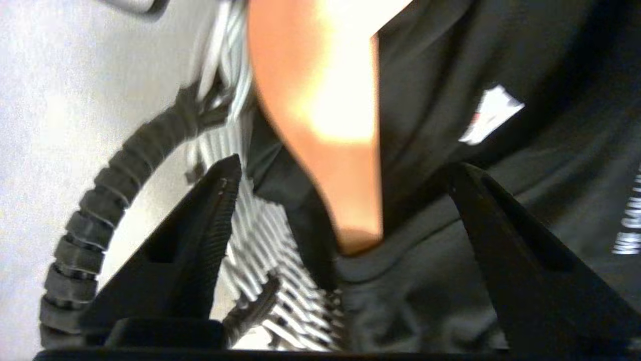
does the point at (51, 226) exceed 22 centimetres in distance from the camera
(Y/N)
Y
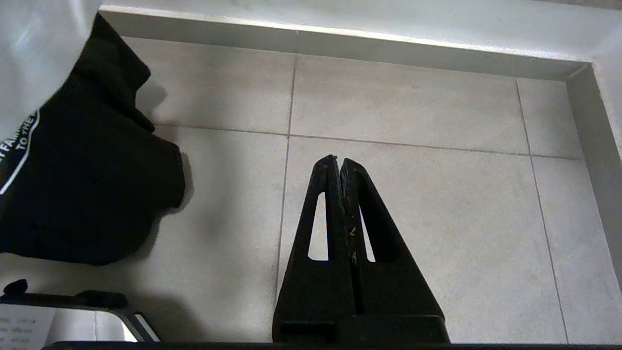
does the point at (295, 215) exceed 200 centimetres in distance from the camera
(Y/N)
N
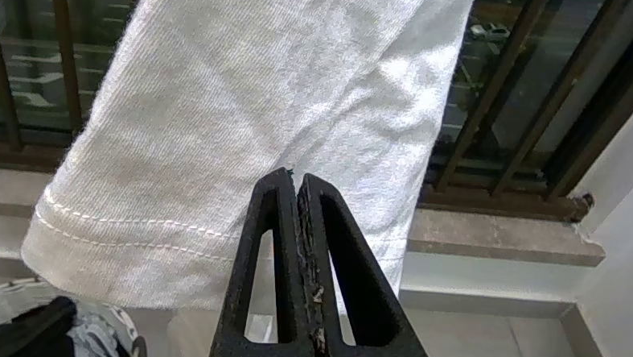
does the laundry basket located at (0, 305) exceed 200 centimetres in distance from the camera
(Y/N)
N
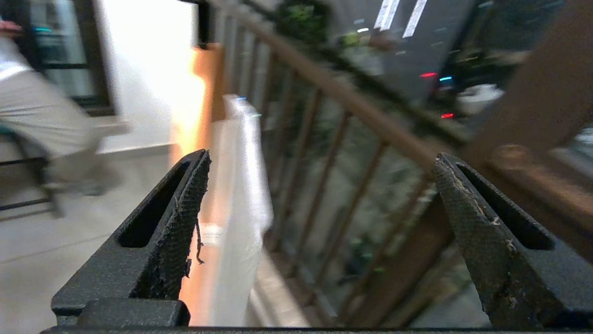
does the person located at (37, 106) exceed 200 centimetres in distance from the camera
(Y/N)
N
